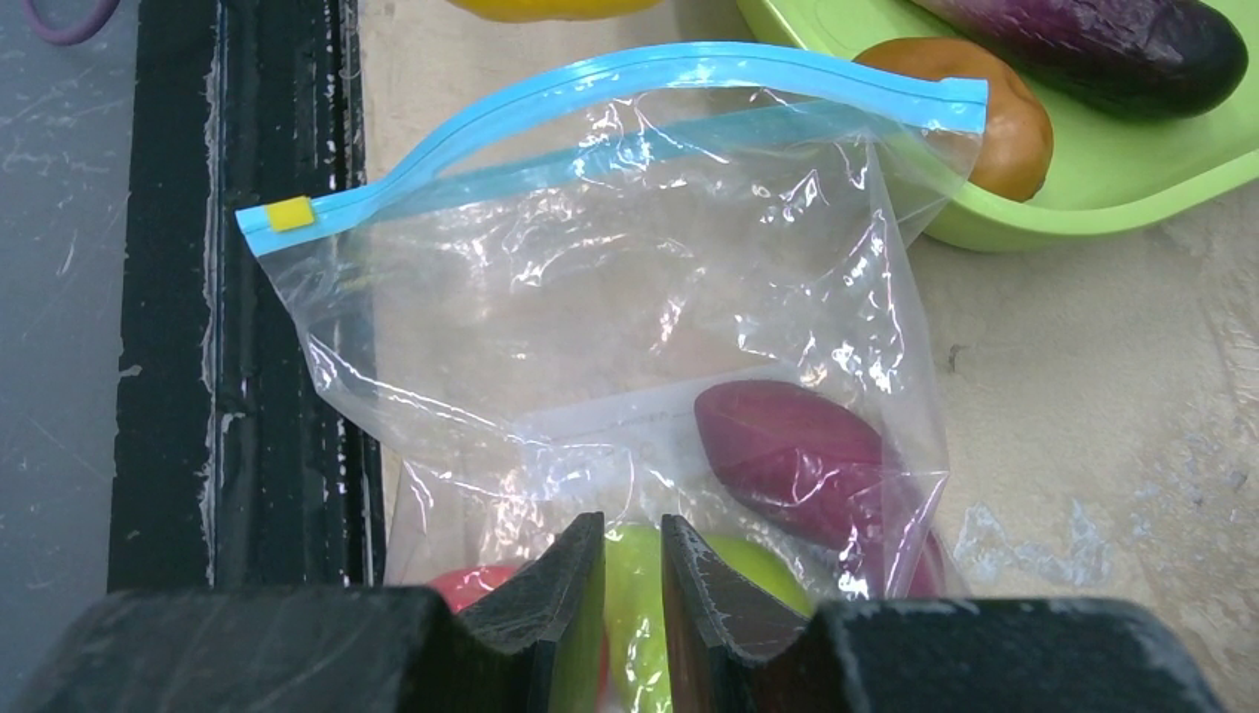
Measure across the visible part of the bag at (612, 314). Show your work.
Actual size ≈ 25.8 cm
Opposite edges: (284, 302), (925, 326)
Size in pixels = √((925 − 284)² + (326 − 302)²) = 641 px
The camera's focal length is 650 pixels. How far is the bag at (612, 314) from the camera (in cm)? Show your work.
Depth = focal length × actual size ÷ size in pixels = 650 × 25.8 ÷ 641 = 26.2 cm
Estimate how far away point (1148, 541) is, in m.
0.247
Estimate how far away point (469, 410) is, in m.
0.290
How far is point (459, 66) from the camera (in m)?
0.331
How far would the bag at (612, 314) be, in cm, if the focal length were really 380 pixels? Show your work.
Depth = focal length × actual size ÷ size in pixels = 380 × 25.8 ÷ 641 = 15.3 cm
